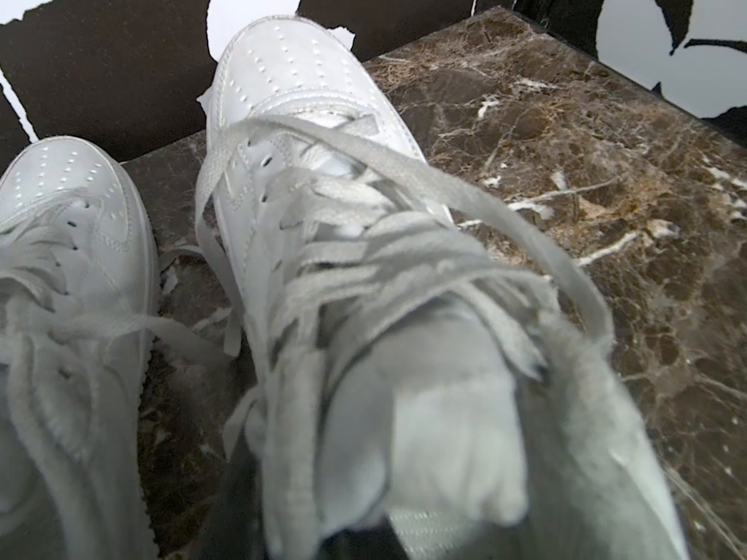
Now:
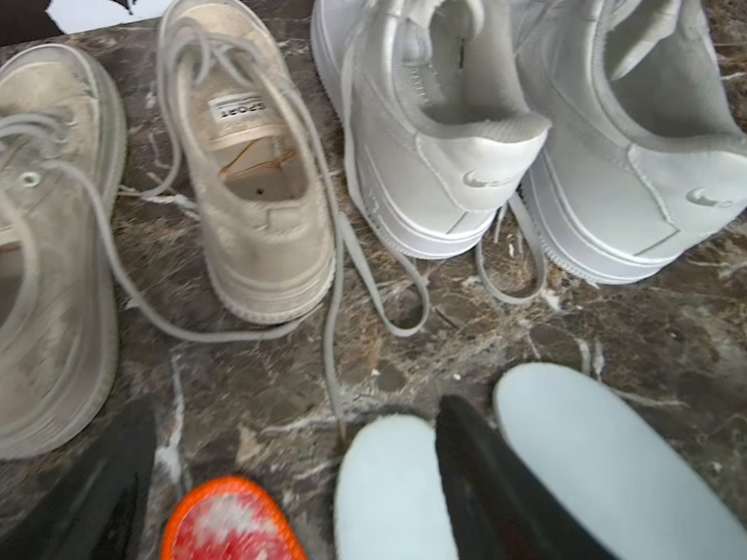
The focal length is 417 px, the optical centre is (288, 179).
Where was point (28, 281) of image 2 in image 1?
out of view
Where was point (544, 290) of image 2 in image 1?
out of view
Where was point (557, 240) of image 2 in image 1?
out of view
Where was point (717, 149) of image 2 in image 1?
out of view
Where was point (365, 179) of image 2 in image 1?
out of view
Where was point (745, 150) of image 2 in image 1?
out of view
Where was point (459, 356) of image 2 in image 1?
out of view
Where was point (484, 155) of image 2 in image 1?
out of view
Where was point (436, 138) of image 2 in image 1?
out of view
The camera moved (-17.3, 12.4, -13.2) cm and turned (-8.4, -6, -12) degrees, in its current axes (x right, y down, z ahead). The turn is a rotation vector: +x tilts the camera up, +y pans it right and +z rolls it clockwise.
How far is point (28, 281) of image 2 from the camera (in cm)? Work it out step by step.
In image 1: out of view, so can't triangulate
Depth by eye ≈ 18.7 cm
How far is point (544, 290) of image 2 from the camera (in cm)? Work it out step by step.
In image 1: out of view, so can't triangulate
Depth by eye ≈ 26.3 cm
